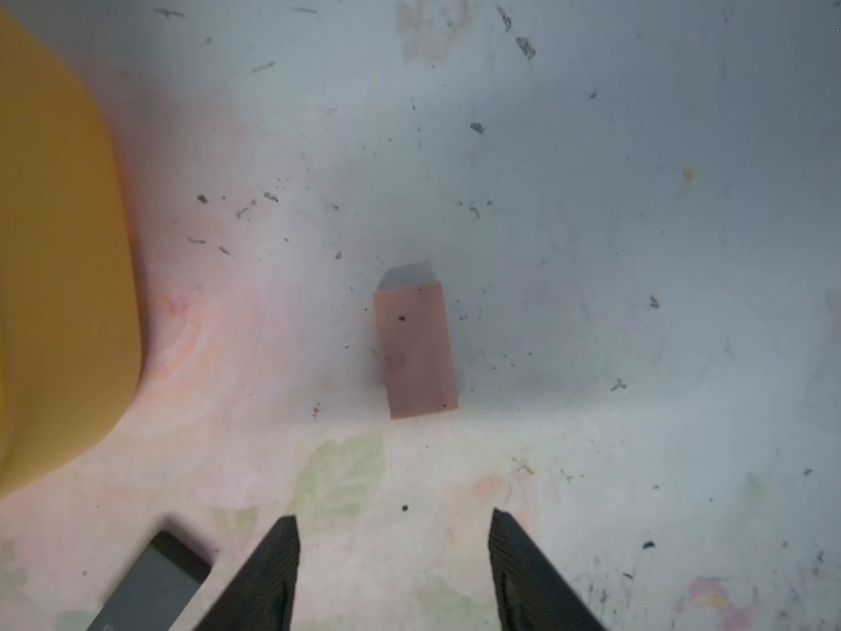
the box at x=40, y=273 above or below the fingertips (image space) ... above
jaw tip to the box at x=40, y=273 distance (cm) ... 10.7
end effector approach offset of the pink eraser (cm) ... 4.9
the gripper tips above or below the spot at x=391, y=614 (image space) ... above
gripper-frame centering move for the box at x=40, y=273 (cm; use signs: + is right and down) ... -8.6, -6.0
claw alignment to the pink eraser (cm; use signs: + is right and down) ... +1.1, -2.3
